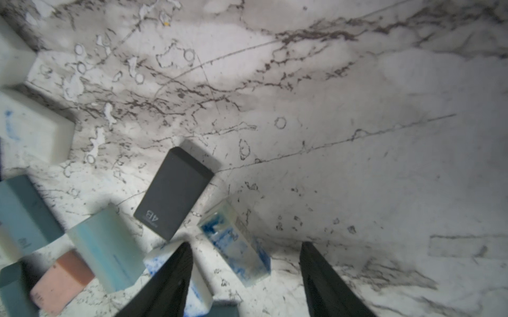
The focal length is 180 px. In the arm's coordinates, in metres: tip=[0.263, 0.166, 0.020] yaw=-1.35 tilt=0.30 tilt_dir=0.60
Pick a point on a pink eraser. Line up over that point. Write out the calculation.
Pink eraser: pixel (69, 275)
Spot straight below the gripper: (248, 255)
Error right in the image ≈ -0.117 m
Error up in the image ≈ -0.028 m
Image right, in the arm's axes = (cos(yaw), sin(yaw)) = (cos(-1.35), sin(-1.35)) = (0.219, -0.976)
Image up, in the arm's axes = (-sin(yaw), cos(yaw)) = (0.976, 0.219)
Move = error right × image right + error up × image up = -0.117 × (0.219, -0.976) + (-0.028) × (0.976, 0.219) = (-0.053, 0.108) m
Target = tip + move = (0.263, 0.166) + (-0.053, 0.108) = (0.210, 0.274) m
Distance to move = √((-0.053)² + 0.108²) = 0.120 m
Lined up before the move (within 0.02 m)? 0.120 ≥ 0.02, so no
